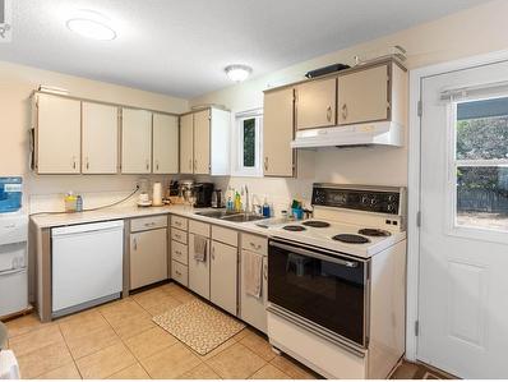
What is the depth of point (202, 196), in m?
3.484
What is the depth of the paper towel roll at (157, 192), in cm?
352.7
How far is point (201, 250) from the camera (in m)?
2.717
